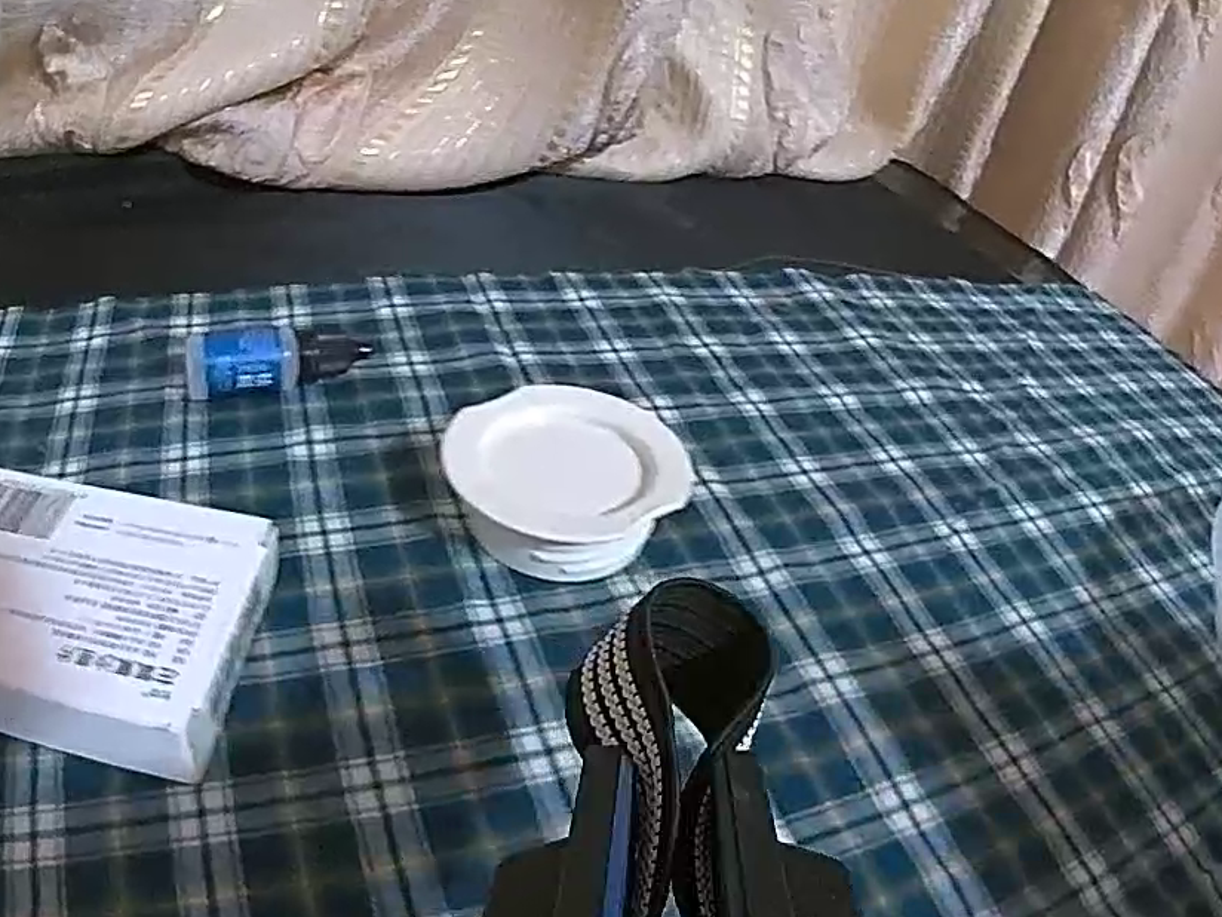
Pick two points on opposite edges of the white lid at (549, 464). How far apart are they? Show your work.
Actual span ~ 6.5 cm
Opposite edges: (442, 464), (690, 464)
Span in pixels = 690 - 442 = 248 px
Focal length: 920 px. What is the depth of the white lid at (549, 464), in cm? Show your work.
Distance = focal length * actual span / span in pixels = 920 * 6.5 / 248 = 24.1 cm
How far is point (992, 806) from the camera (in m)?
0.208
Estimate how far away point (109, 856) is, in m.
0.149
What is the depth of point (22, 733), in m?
0.157
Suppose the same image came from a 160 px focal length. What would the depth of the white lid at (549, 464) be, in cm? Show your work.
Distance = focal length * actual span / span in pixels = 160 * 6.5 / 248 = 4.2 cm
